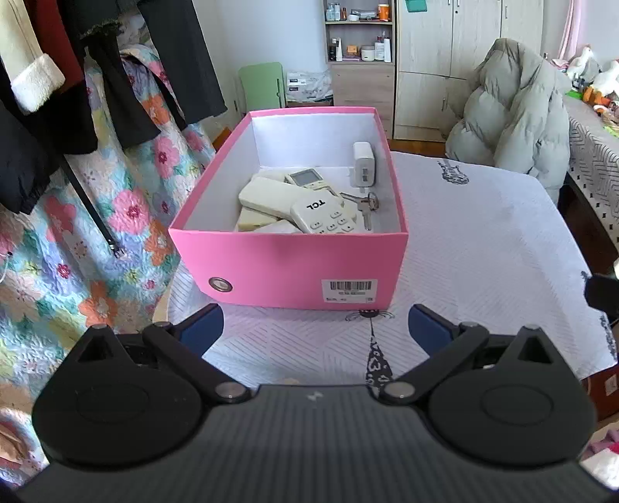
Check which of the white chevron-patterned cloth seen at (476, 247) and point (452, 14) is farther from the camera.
point (452, 14)

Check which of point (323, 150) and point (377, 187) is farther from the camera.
point (323, 150)

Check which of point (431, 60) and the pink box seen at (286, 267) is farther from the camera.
point (431, 60)

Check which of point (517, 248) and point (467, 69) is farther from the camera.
point (467, 69)

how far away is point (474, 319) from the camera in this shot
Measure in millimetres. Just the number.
263

